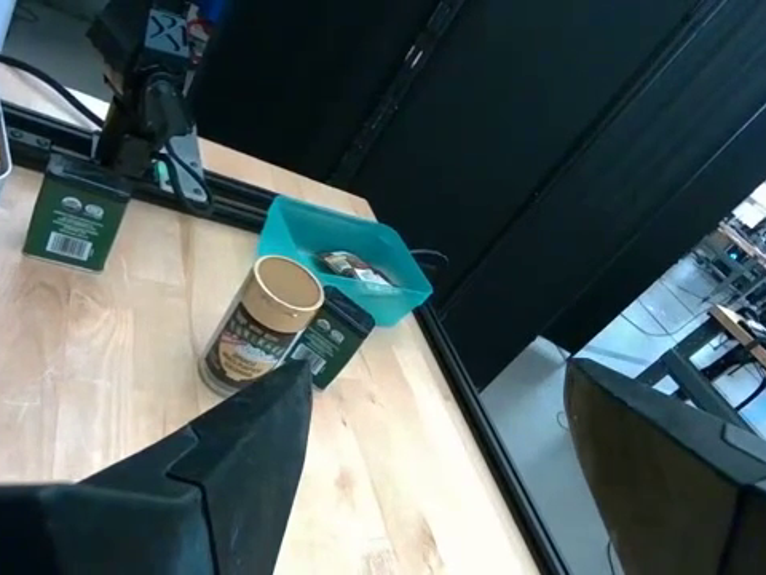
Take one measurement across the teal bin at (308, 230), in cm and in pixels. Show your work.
True size ≈ 19.8 cm
Opposite edges: (270, 208), (423, 299)
Size in pixels = √((423 - 270)² + (299 - 208)²) = 178 px
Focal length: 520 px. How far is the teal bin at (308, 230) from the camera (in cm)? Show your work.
Depth = focal length × true size / size in pixels = 520 × 19.8 / 178 = 57.8 cm
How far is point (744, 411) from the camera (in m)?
2.818
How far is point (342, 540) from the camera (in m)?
0.379
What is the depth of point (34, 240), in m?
0.395
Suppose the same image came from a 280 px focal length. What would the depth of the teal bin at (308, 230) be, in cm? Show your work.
Depth = focal length × true size / size in pixels = 280 × 19.8 / 178 = 31.1 cm
